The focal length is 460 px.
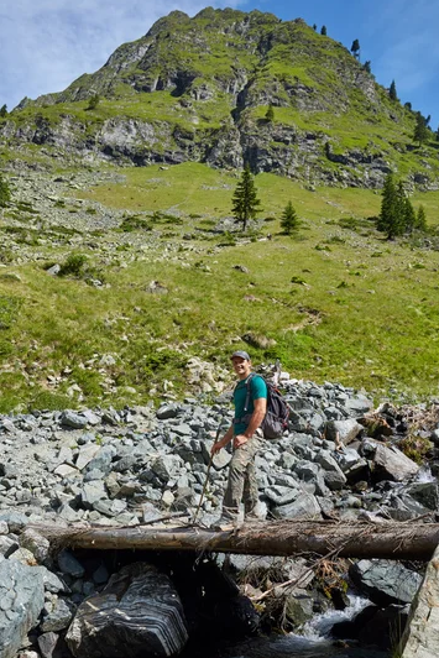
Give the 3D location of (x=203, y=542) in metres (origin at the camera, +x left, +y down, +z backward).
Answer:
(0.24, 3.21, -6.74)

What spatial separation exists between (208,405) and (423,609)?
1281cm

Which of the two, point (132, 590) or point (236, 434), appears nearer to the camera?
point (132, 590)

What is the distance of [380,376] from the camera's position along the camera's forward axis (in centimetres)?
2250

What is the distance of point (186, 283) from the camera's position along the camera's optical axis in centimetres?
3235

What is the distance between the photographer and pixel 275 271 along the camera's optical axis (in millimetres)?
42374

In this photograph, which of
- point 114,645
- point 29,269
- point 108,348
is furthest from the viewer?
point 29,269

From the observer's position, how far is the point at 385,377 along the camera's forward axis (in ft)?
73.5

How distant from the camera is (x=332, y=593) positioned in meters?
8.19

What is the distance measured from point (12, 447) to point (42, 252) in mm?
28532

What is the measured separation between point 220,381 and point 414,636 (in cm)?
1582

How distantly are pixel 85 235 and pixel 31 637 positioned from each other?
55293 millimetres

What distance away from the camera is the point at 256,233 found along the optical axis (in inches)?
2729

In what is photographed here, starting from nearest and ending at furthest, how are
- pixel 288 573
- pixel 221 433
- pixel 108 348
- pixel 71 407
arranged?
pixel 288 573 → pixel 221 433 → pixel 71 407 → pixel 108 348

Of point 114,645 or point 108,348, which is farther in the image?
point 108,348

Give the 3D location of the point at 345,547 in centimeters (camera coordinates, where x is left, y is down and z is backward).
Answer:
(-177, 307, -627)

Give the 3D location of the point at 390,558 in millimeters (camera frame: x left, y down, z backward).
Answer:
(-2360, 3172, -6163)

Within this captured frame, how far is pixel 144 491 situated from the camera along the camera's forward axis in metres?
10.3

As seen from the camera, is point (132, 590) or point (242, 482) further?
point (242, 482)

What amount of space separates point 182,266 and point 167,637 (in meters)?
32.9

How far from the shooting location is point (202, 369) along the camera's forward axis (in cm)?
2088

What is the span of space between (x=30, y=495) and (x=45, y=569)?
3.37m

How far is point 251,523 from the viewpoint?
22.6 ft
